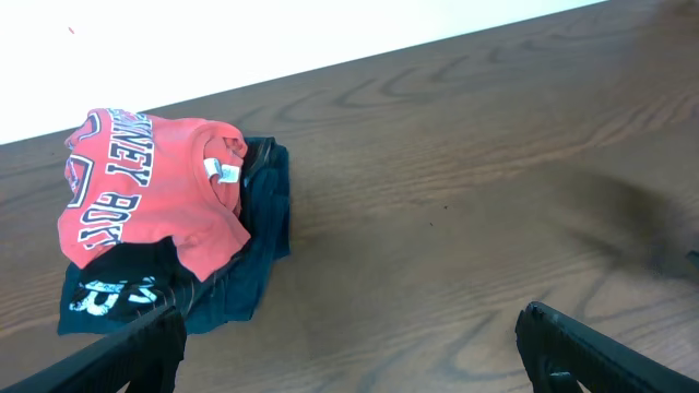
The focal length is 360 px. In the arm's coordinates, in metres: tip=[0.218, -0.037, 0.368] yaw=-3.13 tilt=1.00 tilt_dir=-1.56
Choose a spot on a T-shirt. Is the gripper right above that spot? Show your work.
T-shirt: at (143, 180)
Spot straight below the gripper: (348, 391)
Error right in the image ≈ -0.240 m
Error up in the image ≈ 0.205 m
Image right, in the arm's axes = (cos(yaw), sin(yaw)) = (cos(-3.13), sin(-3.13)) = (-1.000, -0.012)
Image up, in the arm's axes = (-sin(yaw), cos(yaw)) = (0.012, -1.000)
Move = error right · image right + error up · image up = -0.240 · (-1.000, -0.012) + 0.205 · (0.012, -1.000) = (0.242, -0.202) m
Target = tip + move = (0.218, -0.037) + (0.242, -0.202) = (0.460, -0.239) m
Length of the move = √(0.242² + (-0.202)²) = 0.315 m
Lined up (within 0.02 m)? 0.315 ≥ 0.02, so no
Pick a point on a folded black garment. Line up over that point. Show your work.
Folded black garment: at (115, 289)
Spot straight below the gripper: (348, 391)
Error right in the image ≈ -0.276 m
Error up in the image ≈ 0.098 m
Image right, in the arm's axes = (cos(yaw), sin(yaw)) = (cos(-3.13), sin(-3.13)) = (-1.000, -0.012)
Image up, in the arm's axes = (-sin(yaw), cos(yaw)) = (0.012, -1.000)
Move = error right · image right + error up · image up = -0.276 · (-1.000, -0.012) + 0.098 · (0.012, -1.000) = (0.277, -0.095) m
Target = tip + move = (0.218, -0.037) + (0.277, -0.095) = (0.495, -0.132) m
Length of the move = √(0.277² + (-0.095)²) = 0.293 m
Lined up already (within 0.02 m)? 0.293 ≥ 0.02, so no
